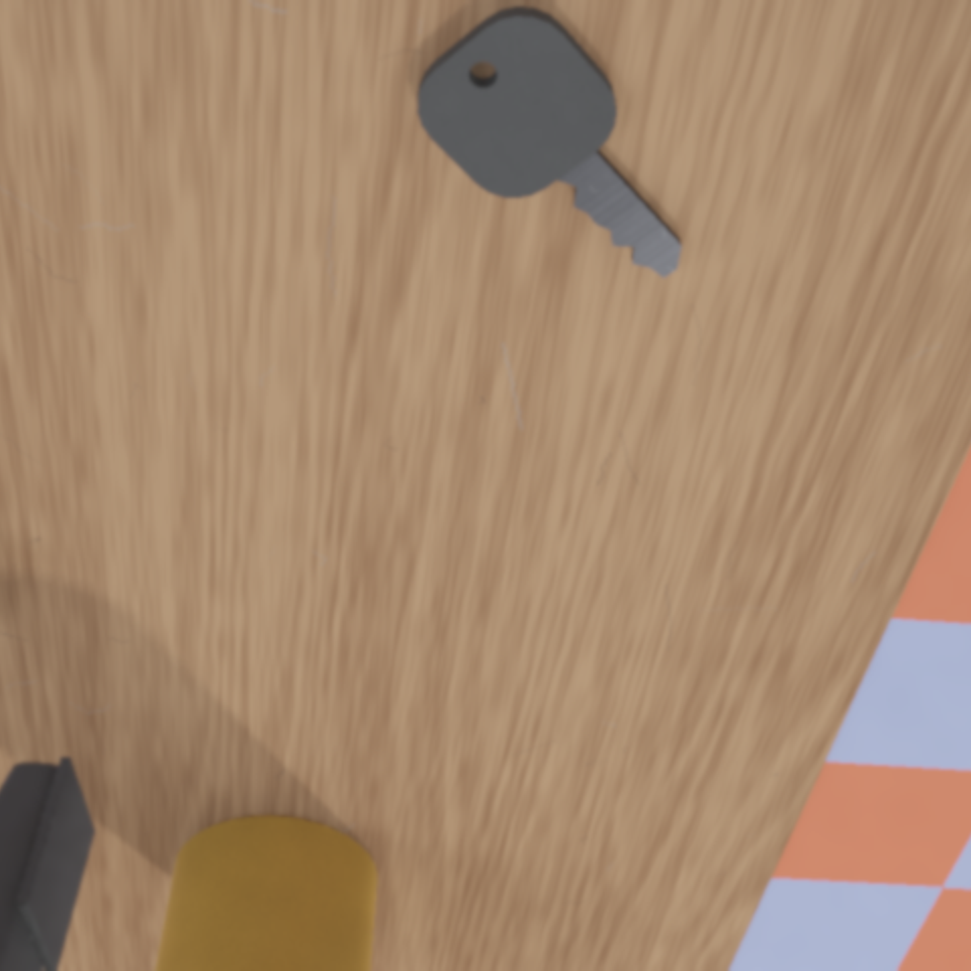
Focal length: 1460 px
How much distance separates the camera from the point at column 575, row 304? 23.3 cm
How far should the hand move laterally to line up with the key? 1.0 cm left
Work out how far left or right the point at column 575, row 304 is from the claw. 0.4 cm left
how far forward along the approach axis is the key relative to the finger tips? 11.3 cm
